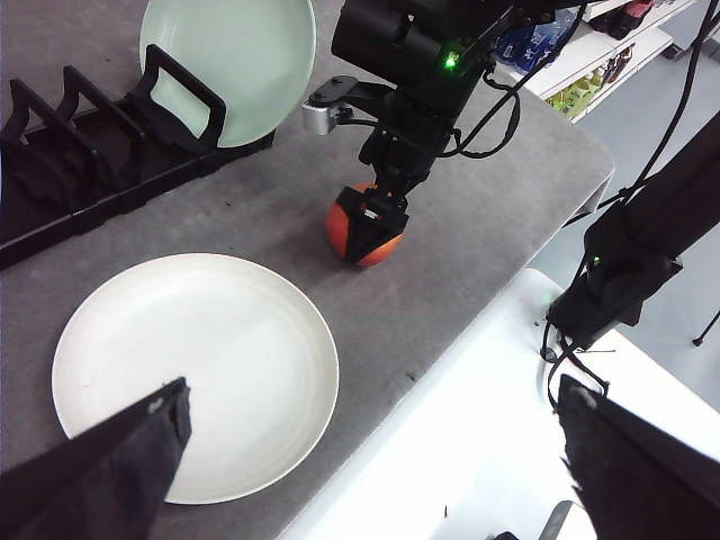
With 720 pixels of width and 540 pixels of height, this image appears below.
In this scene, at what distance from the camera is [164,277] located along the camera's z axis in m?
0.425

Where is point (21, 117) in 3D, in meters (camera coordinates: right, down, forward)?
(-0.300, -0.129, 0.436)

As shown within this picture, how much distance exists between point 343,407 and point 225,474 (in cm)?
10.8

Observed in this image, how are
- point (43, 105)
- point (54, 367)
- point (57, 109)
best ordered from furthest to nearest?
point (57, 109)
point (43, 105)
point (54, 367)

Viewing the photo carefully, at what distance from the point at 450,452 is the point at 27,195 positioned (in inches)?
16.54

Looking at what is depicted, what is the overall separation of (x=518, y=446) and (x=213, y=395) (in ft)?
0.882

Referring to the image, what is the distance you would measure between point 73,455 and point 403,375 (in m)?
0.393

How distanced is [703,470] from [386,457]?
355 mm

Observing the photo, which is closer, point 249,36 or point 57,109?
point 57,109

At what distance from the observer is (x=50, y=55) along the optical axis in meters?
0.556

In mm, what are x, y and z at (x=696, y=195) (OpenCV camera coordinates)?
(247, -57, 393)

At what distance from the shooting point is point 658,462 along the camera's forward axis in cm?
8.5

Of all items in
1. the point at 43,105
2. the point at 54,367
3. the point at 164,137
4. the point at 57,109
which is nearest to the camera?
the point at 54,367

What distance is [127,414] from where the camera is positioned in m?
0.102

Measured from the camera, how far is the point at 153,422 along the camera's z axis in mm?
101

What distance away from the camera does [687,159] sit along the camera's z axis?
1.299 ft

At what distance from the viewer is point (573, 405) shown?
0.369 feet

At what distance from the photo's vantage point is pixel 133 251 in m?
0.449

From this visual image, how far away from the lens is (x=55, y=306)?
397 millimetres

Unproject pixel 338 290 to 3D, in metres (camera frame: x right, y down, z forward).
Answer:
(-0.036, 0.021, 0.499)

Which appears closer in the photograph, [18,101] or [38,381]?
[38,381]

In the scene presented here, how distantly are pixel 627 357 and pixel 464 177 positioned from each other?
0.296 m

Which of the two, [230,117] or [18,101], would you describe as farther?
[230,117]
